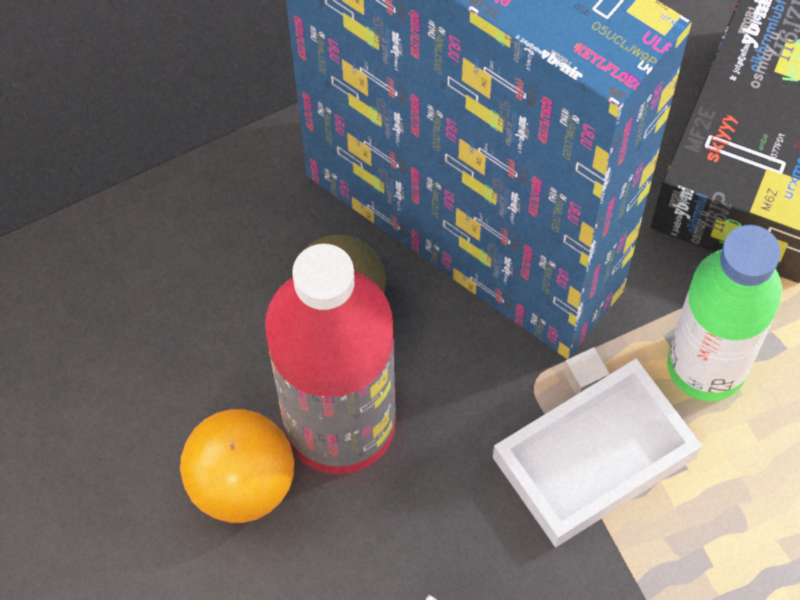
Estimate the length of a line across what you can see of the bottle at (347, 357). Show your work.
True span ≈ 6.5 cm
Opposite edges: (271, 361), (393, 356)
Span in pixels = √((393 − 271)² + (361 − 356)²) = 122 px
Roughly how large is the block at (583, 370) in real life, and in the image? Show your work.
True span ≈ 2.3 cm
Opposite edges: (568, 379), (601, 360)
Span in pixels = √((601 − 568)² + (379 − 360)²) = 38 px
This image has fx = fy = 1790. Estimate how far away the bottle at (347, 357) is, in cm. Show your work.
Distance = focal length × true span ÷ span in pixels = 1790 × 6.5 ÷ 122 = 95.4 cm
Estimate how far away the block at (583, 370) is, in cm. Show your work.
Distance = focal length × true span ÷ span in pixels = 1790 × 2.3 ÷ 38 = 108.3 cm
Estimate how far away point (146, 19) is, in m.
1.29
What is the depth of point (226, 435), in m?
1.01
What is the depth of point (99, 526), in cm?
105.5
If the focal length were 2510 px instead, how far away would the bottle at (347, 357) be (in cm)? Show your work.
Distance = focal length × true span ÷ span in pixels = 2510 × 6.5 ÷ 122 = 133.7 cm
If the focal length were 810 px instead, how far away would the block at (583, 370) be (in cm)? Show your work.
Distance = focal length × true span ÷ span in pixels = 810 × 2.3 ÷ 38 = 49.0 cm
